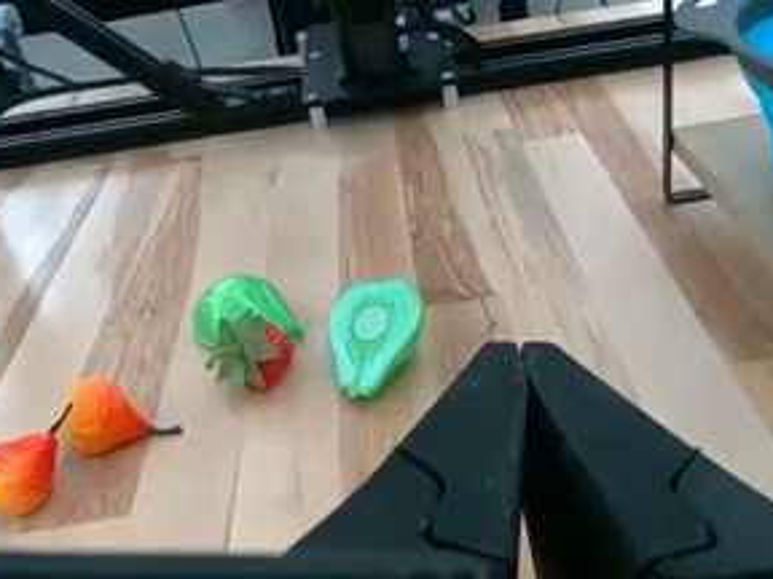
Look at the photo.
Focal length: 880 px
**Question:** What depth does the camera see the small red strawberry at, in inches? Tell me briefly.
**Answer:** The distance from the camera to the small red strawberry is 15.9 in.

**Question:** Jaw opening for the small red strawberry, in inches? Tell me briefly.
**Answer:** Edge to edge, the small red strawberry spans 1.3 in.

